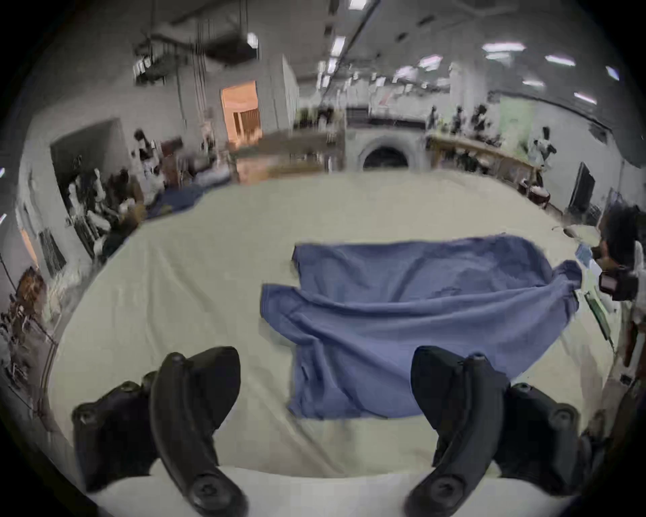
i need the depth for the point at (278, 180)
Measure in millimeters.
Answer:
823 millimeters
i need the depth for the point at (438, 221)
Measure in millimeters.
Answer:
439 millimeters
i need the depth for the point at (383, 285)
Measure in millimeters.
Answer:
277 millimeters
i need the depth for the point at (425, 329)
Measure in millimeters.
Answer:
210 millimeters
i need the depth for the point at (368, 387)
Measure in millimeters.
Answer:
170 millimeters
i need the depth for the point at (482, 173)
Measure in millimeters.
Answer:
2852 millimeters
